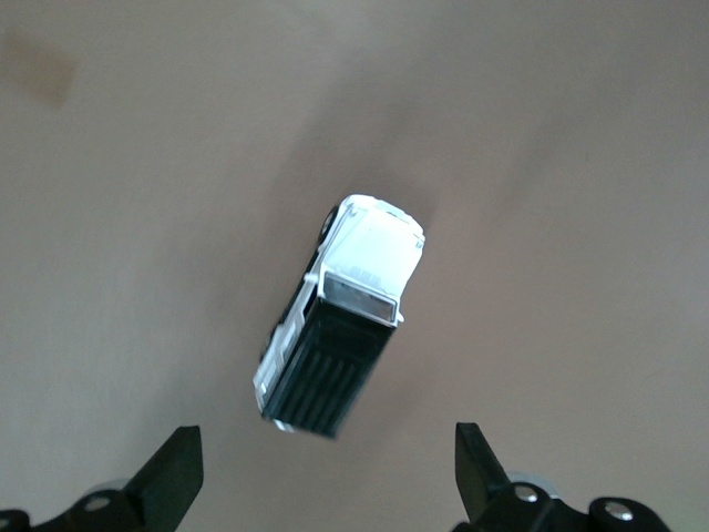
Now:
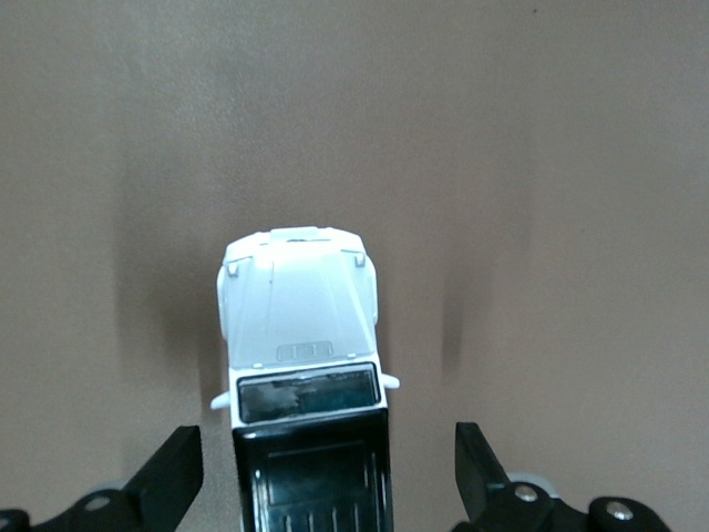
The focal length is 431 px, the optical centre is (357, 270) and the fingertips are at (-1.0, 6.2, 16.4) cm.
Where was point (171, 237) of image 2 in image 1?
[316, 172]
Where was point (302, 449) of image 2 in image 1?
[345, 323]
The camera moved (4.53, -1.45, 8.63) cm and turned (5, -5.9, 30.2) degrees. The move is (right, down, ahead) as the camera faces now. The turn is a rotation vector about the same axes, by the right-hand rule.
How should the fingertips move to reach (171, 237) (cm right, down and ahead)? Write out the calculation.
Match in image 1: (316, 172)
Lens distortion: small
Without the rotation = (316, 172) rotated by (-5, 5.9, -30.2) degrees = (326, 232)
Shift in x = 326 − 171 = 155 px
Pixels from centre = 326 − 357 = -31 px
Depth = (focal length × move right − pixels from centre × move ahead) ÷ shift = (431 × 4.53 − (-31) × 8.63) ÷ 155 = (1952.43 − (-267.53)) ÷ 155 = 2219.96 ÷ 155 = 14.3 cm
Right of the camera = (x − centre x) × depth ÷ focal length = (171 − 357) × 14.3 ÷ 431 = -6.2 cm
Down from the camera = (y − centre y) × depth ÷ focal length = (237 − 270) × 14.3 ÷ 431 = -1.1 cm
Offset = (right, down, depth) − fingertips = (-6.2, -1.1, 14.3) − (-1.0, 6.2, 16.4) = (-5.2, -7.3, -2.1) cm
Would the fingertips close on that exact spot? no
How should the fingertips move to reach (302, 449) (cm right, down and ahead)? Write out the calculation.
Match in image 1: (345, 323)
Lens distortion: small
Without the rotation = (345, 323) rotated by (-5, 5.9, -30.2) degrees = (426, 348)
Shift in x = 426 − 302 = 124 px
Pixels from centre = 426 − 357 = 69 px
Depth = (focal length × move right − pixels from centre × move ahead) ÷ shift = (431 × 4.53 − 69 × 8.63) ÷ 124 = (1952.43 − 595.47) ÷ 124 = 1356.96 ÷ 124 = 10.9 cm
Right of the camera = (x − centre x) × depth ÷ focal length = (302 − 357) × 10.9 ÷ 431 = -1.4 cm
Down from the camera = (y − centre y) × depth ÷ focal length = (449 − 270) × 10.9 ÷ 431 = 4.5 cm
Offset = (right, down, depth) − fingertips = (-1.4, 4.5, 10.9) − (-1.0, 6.2, 16.4) = (-0.4, -1.7, -5.5) cm
Would the fingertips close on that exact spot? no
